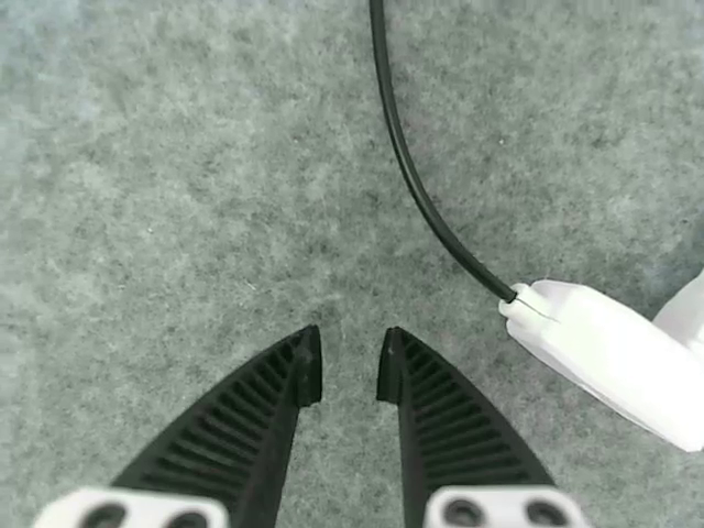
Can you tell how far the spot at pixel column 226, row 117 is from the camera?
roughly 5.4 inches

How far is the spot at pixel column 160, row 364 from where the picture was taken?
roughly 5.5 inches

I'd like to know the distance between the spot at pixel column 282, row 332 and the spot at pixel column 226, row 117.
roughly 2.5 inches

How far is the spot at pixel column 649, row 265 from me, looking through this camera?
roughly 5.9 inches

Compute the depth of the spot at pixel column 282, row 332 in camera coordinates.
roughly 5.6 inches

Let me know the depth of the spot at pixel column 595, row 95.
roughly 5.8 inches

